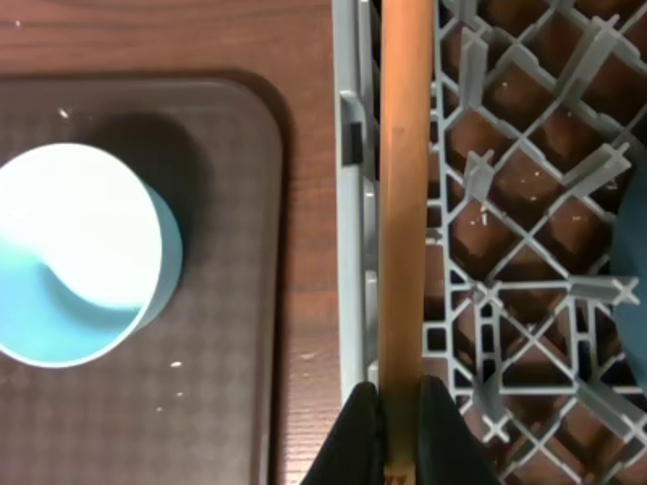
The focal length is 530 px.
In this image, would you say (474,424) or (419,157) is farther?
(474,424)

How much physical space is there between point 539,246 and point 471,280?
0.132 feet

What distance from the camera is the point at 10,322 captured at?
0.316 meters

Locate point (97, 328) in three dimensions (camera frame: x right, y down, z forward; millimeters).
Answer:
(-133, 51, 331)

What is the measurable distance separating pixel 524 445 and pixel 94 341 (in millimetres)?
244

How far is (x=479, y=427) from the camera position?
270mm

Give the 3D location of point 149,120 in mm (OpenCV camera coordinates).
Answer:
(-109, -78, 348)

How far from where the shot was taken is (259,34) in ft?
1.104

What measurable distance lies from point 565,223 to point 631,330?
0.251 ft

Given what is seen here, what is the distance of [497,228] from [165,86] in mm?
225

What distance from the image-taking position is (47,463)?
1.140 ft

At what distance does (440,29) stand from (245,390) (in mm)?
239

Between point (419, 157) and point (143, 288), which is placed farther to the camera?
point (143, 288)

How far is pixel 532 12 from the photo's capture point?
0.286 meters

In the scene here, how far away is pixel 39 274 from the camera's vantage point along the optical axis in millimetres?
344

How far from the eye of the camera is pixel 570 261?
0.890 ft

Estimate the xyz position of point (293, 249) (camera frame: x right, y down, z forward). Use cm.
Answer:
(-1.7, 0.4, 32.1)

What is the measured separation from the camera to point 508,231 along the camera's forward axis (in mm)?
281

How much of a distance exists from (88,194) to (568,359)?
0.964 feet

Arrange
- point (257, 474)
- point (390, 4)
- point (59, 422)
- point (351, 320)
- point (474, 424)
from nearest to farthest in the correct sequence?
point (390, 4)
point (351, 320)
point (474, 424)
point (257, 474)
point (59, 422)

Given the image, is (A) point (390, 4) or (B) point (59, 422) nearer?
(A) point (390, 4)

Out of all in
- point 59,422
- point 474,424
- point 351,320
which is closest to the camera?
point 351,320

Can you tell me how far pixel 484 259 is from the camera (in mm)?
284
